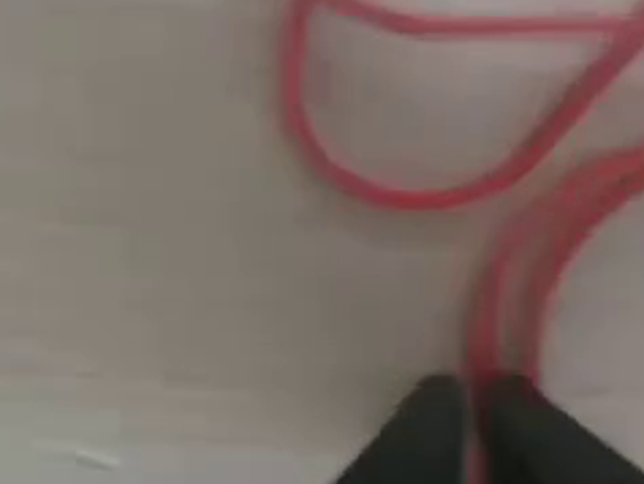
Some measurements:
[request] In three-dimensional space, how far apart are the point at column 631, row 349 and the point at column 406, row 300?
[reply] 1.1 in.
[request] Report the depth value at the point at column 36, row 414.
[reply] 3.3 in.
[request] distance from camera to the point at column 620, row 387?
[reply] 3.7 in.
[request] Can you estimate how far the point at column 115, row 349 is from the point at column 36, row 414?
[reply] 0.4 in.
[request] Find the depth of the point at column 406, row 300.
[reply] 3.4 in.
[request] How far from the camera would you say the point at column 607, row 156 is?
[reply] 3.4 in.
